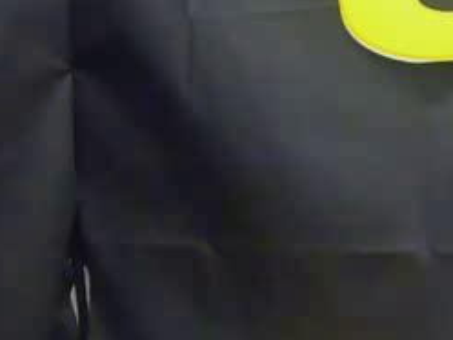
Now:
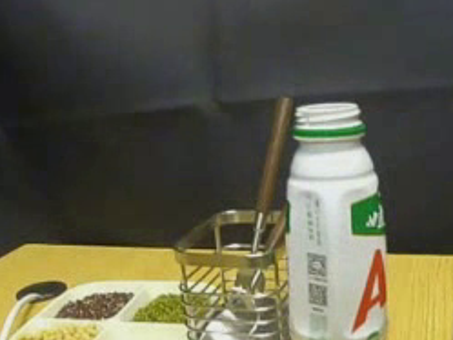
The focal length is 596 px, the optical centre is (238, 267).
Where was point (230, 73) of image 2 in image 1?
[444, 225]
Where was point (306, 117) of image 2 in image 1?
out of view
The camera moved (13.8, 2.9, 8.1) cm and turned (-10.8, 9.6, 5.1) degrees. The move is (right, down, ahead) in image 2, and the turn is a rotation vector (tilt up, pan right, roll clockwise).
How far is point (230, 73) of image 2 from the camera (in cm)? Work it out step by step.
Same point in image 1: (444, 225)
Lens distortion: too large to triangulate
Estimated depth: about 65.7 cm
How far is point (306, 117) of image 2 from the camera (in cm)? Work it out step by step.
Same point in image 1: out of view, so can't triangulate
Estimated depth: about 32.5 cm
